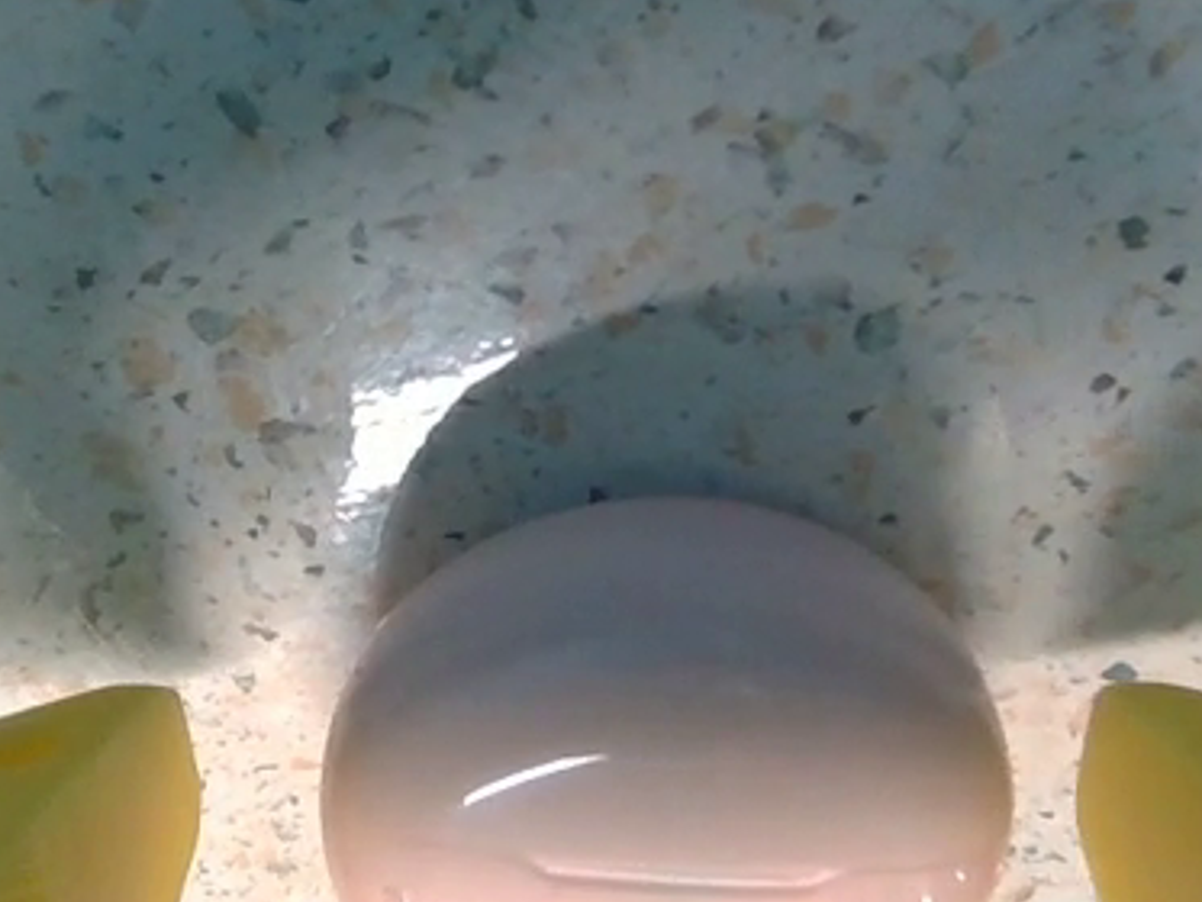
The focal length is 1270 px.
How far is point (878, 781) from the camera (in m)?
0.080
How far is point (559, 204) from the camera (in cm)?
8.2
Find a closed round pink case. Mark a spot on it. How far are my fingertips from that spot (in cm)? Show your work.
Where the fingertips would meet: at (635, 748), depth ≈ 9.3 cm
Closed round pink case: at (668, 768), depth ≈ 7.9 cm
Forward = object depth - fingertip depth = 7.9 - 9.3 = -1.4 cm
Right of the fingertips ≈ 0.2 cm
Down from the fingertips ≈ -0.4 cm
Distance = √(forward² + right² + down²) = √((-1.4)² + 0.2² + (-0.4)²) = 1.5 cm
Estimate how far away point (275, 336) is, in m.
0.086
